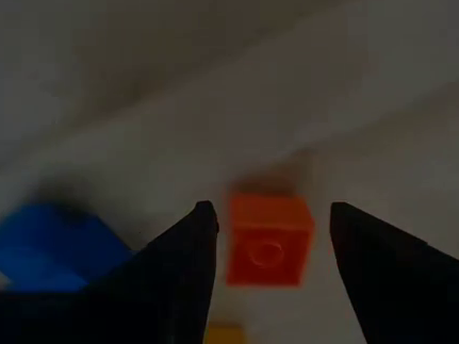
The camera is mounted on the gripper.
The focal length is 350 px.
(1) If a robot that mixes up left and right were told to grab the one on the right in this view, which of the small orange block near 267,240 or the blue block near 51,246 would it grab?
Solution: the blue block
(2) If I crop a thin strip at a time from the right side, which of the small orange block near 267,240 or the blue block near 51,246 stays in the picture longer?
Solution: the blue block
